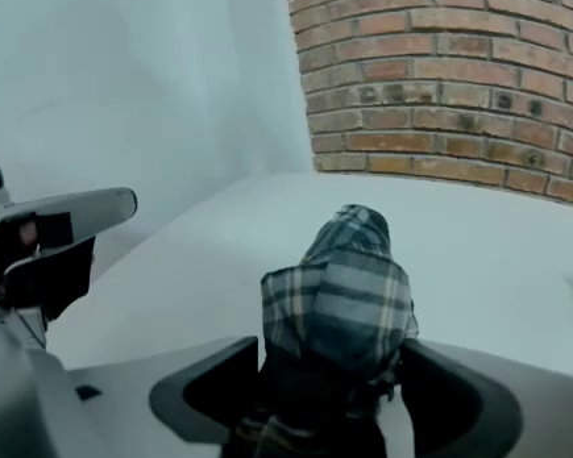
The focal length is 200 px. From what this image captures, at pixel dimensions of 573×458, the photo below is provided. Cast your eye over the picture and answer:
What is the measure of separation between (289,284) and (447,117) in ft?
1.728

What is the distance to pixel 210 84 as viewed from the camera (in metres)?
0.433

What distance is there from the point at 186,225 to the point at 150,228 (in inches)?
6.96

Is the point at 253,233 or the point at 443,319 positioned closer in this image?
the point at 443,319

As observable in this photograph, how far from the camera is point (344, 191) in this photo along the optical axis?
1.004ft

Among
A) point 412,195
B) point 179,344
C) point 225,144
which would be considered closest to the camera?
point 179,344

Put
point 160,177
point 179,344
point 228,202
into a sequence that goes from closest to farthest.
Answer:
1. point 179,344
2. point 228,202
3. point 160,177

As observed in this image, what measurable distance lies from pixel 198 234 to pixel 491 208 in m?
0.428

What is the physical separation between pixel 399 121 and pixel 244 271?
49.3 cm

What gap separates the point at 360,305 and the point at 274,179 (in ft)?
1.295

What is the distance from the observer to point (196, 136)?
0.491m

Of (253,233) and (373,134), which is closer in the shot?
(253,233)

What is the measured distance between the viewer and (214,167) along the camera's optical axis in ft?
1.779

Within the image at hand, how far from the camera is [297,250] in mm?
214

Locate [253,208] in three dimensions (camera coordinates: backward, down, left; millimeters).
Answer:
(-333, -34, 55)

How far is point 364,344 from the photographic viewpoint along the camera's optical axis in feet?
0.234

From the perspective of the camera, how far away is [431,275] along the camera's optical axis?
0.136 metres

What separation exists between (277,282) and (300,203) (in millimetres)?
223

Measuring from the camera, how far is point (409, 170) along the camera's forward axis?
18.08 inches

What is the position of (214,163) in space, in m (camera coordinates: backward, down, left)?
(-0.541, -0.180, 0.203)

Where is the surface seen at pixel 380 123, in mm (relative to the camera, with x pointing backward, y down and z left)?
(-444, -280, -230)

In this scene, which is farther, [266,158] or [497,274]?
[266,158]

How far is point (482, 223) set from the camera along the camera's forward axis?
165mm
